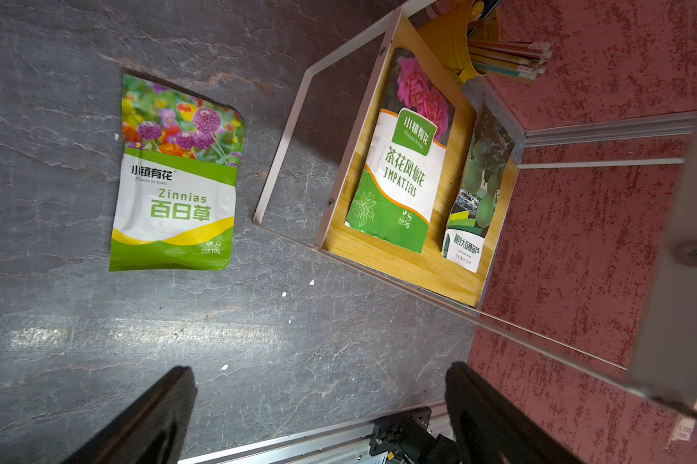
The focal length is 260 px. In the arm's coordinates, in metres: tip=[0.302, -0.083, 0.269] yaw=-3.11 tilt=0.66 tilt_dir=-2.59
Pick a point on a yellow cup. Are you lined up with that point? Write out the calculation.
Yellow cup: pixel (462, 39)
Going straight down, the gripper lands at: (196, 244)
Gap right in the picture ≈ 0.321 m
Gap up in the picture ≈ 0.240 m
Picture right, in the arm's axes = (cos(yaw), sin(yaw)) = (cos(-3.11), sin(-3.11)) = (-1.000, -0.032)
Picture up, in the arm's axes = (-sin(yaw), cos(yaw)) = (0.032, -1.000)
Move = gap right * picture right + gap up * picture up = 0.321 * (-1.000, -0.032) + 0.240 * (0.032, -1.000) = (-0.313, -0.250) m
Goal = tip + move = (0.302, -0.083) + (-0.313, -0.250) = (-0.011, -0.333) m
Length of the move = sqrt((-0.313)^2 + (-0.250)^2) = 0.401 m
Lined up (within 0.02 m)? 0.401 >= 0.02, so no
